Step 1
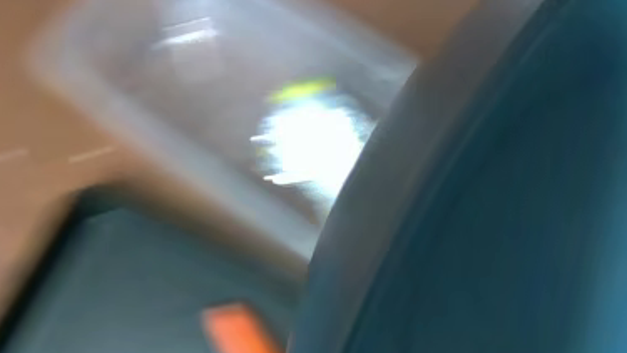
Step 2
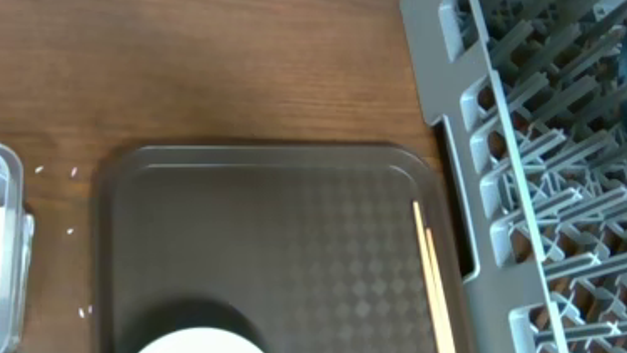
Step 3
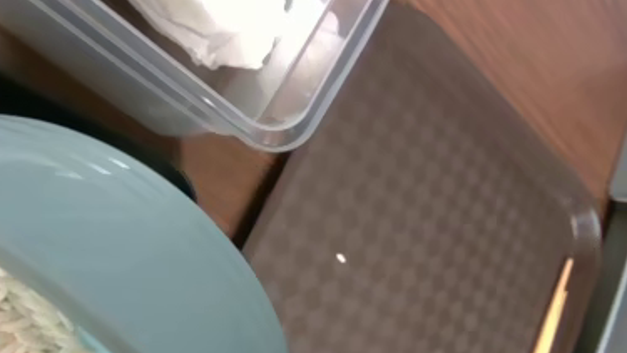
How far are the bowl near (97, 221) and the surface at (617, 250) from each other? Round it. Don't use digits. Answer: nineteen inches
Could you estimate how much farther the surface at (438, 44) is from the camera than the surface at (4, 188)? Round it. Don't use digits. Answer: twelve inches
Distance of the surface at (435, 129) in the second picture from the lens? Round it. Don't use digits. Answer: twenty-one inches
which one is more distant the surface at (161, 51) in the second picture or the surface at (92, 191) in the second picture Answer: the surface at (161, 51) in the second picture
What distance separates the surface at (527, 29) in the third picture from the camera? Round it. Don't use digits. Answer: seventeen inches
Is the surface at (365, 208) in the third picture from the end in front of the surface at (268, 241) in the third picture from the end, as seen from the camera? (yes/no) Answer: yes
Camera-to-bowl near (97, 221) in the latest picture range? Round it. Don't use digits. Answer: three inches
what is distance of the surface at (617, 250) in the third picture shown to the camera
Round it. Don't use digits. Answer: eighteen inches
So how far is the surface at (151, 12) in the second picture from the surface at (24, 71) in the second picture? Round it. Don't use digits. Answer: five inches
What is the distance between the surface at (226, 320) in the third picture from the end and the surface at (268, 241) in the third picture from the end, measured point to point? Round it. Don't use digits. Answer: three inches
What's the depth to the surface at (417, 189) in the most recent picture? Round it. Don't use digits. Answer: fourteen inches
